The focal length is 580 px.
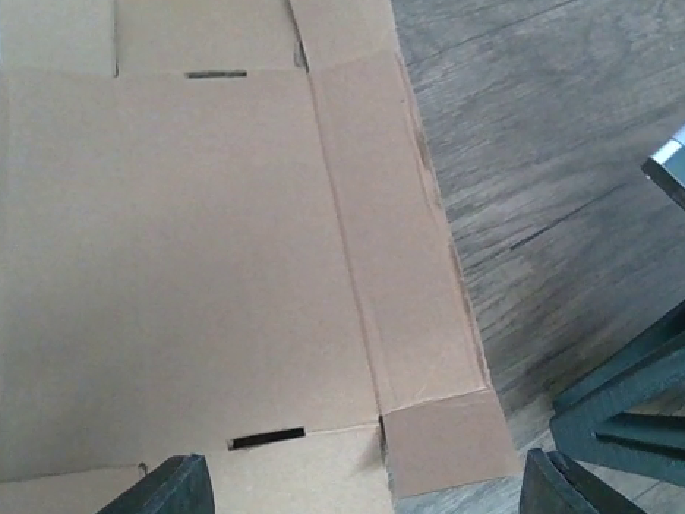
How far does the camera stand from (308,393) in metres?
0.227

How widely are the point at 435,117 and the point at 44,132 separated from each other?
182 millimetres

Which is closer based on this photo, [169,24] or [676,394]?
[676,394]

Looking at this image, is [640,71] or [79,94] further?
[640,71]

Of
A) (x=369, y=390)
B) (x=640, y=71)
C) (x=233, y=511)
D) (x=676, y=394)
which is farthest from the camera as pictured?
(x=640, y=71)

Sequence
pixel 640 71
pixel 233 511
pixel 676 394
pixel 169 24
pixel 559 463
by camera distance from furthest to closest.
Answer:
pixel 640 71, pixel 169 24, pixel 676 394, pixel 233 511, pixel 559 463

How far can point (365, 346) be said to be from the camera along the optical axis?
0.774 ft

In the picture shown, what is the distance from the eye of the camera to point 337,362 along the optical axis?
9.17 inches

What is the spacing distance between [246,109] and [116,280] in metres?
0.099

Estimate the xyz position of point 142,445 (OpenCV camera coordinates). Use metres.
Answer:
(-0.074, 0.070, 0.211)

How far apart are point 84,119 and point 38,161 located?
27 mm

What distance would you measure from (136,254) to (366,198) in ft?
0.331

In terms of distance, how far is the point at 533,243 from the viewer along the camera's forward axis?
27.8 centimetres

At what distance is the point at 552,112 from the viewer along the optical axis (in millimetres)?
305

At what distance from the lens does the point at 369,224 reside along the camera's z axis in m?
0.255

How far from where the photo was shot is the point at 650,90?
0.316m

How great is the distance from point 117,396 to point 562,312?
0.197 meters

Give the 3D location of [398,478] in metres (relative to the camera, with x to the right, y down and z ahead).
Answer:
(0.021, 0.082, 0.208)

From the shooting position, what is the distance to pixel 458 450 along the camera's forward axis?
0.696 ft

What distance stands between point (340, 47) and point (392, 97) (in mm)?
38

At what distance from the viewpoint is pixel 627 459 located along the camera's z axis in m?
0.190

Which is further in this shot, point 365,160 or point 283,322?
point 365,160

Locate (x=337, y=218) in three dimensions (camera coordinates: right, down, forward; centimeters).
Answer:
(-0.2, -1.7, 25.6)
